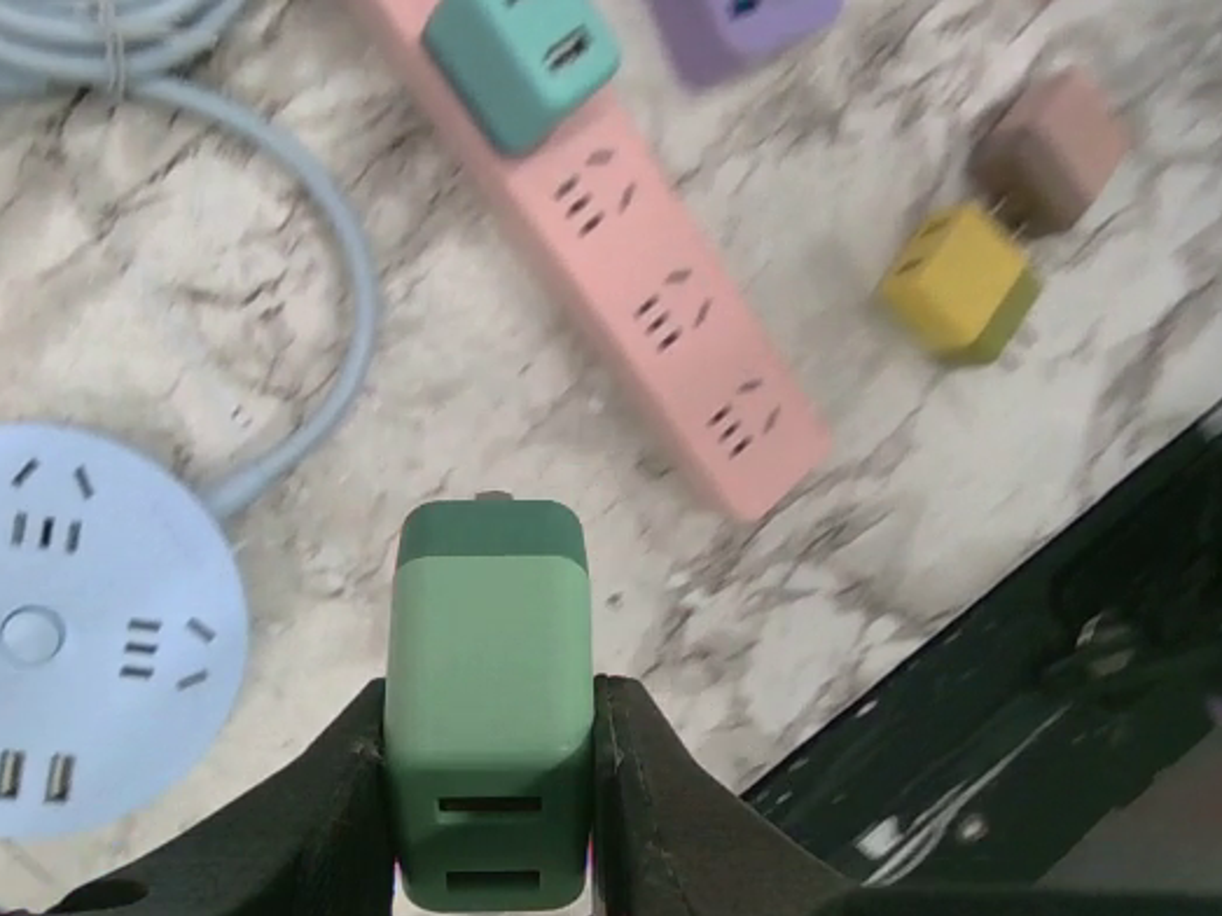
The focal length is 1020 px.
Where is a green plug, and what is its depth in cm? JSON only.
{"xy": [489, 676], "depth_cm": 12.6}
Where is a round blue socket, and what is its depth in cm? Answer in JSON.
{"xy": [15, 597], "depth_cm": 25.4}
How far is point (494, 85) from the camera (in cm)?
25.4
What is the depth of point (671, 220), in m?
0.308
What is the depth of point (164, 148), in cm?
28.0
